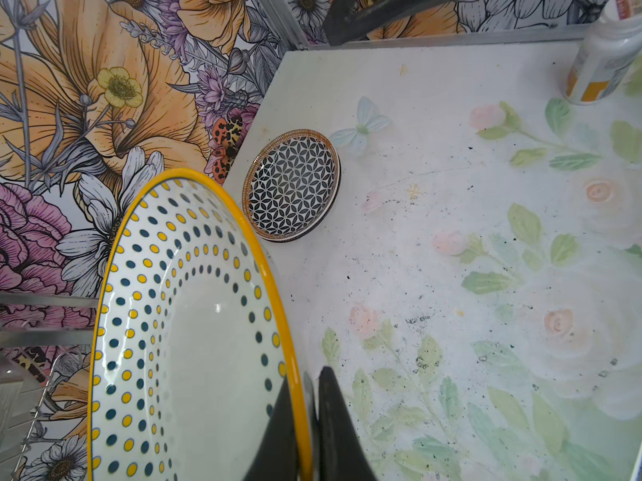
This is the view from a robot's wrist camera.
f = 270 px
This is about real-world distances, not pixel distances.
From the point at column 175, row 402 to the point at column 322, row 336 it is 10.9 in.
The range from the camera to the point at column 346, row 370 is 15.8 in.
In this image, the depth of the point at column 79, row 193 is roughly 16.8 in.
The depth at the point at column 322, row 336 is 16.9 in.
